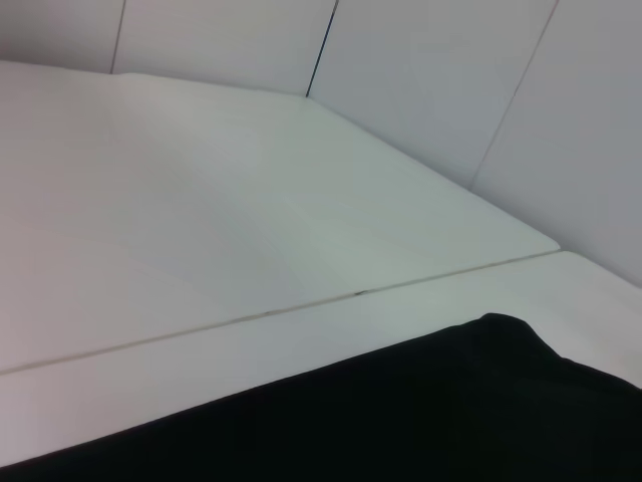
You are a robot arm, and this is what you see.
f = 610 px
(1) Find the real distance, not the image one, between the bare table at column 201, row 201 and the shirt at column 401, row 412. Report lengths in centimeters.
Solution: That's roughly 31.5 centimeters.
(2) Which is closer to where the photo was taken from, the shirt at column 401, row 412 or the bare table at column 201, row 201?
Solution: The closer one is the shirt.
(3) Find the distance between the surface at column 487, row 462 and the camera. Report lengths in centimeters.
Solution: 39.6 centimeters, roughly.
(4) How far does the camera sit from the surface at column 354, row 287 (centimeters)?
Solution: I'd estimate 56.2 centimeters.
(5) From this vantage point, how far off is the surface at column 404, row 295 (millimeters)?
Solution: It's about 582 millimeters away.
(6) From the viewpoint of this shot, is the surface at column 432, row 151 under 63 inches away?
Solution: yes
